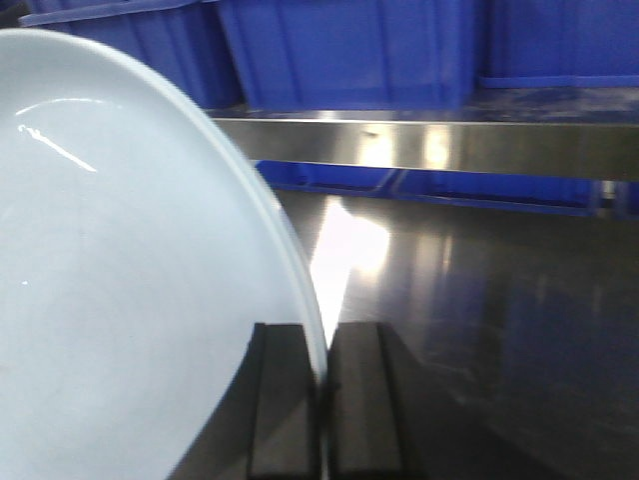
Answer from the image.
(1) How far is the spot at pixel x=465, y=56 from where the picture was taken?
A: 37 cm
B: 23 cm
C: 60 cm
D: 14 cm
Solution: C: 60 cm
(2) Identify the one closer to the camera: the spot at pixel x=101, y=113 or the spot at pixel x=607, y=452.
A: the spot at pixel x=101, y=113
B: the spot at pixel x=607, y=452
Solution: A: the spot at pixel x=101, y=113
(3) How far is the spot at pixel x=465, y=56 to the spot at pixel x=89, y=16?
A: 55 cm
B: 21 cm
C: 34 cm
Solution: A: 55 cm
(4) Work out how far the spot at pixel x=537, y=144 is from the camera's viewpoint.
A: 101 cm
B: 51 cm
Solution: B: 51 cm
(5) Is it the spot at pixel x=89, y=16 or the spot at pixel x=108, y=394 that's farther from the camera?
A: the spot at pixel x=89, y=16
B: the spot at pixel x=108, y=394
Solution: A: the spot at pixel x=89, y=16
(6) Estimate the camera's range to the spot at pixel x=36, y=298.
A: 11 cm
B: 16 cm
C: 22 cm
D: 8 cm
Solution: B: 16 cm
